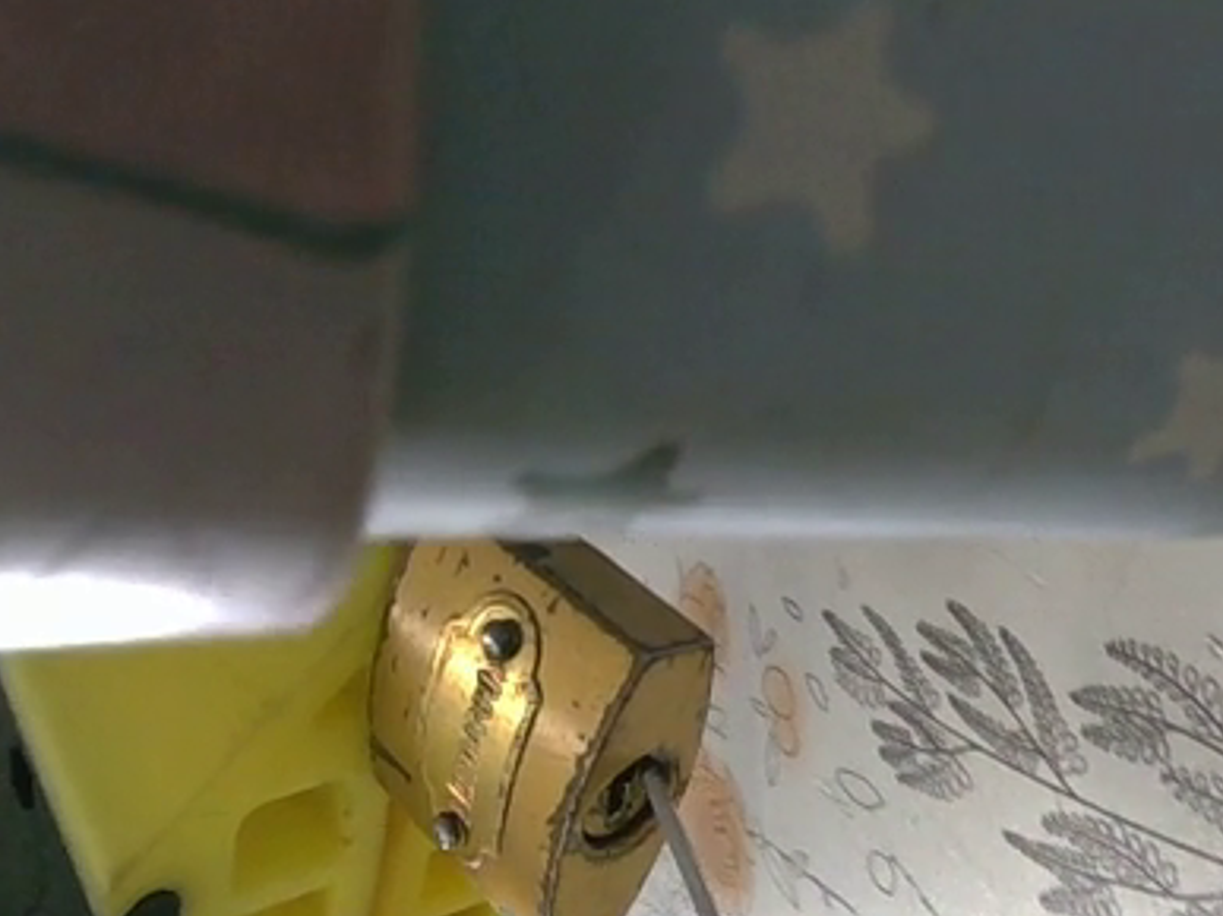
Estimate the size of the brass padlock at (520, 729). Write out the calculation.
True span ≈ 2.7 cm
Opposite edges: (462, 861), (598, 555)
Span in the image = √((598 - 462)² + (861 - 555)²) = 335 px
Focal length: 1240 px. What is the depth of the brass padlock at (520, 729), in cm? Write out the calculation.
Distance = focal length · true span / span in the image = 1240 · 2.7 / 335 = 10.0 cm
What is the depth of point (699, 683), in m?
0.09
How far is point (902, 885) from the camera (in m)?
0.16
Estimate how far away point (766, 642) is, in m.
0.18
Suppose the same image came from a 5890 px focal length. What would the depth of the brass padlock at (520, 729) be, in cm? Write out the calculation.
Distance = focal length · true span / span in the image = 5890 · 2.7 / 335 = 47.5 cm
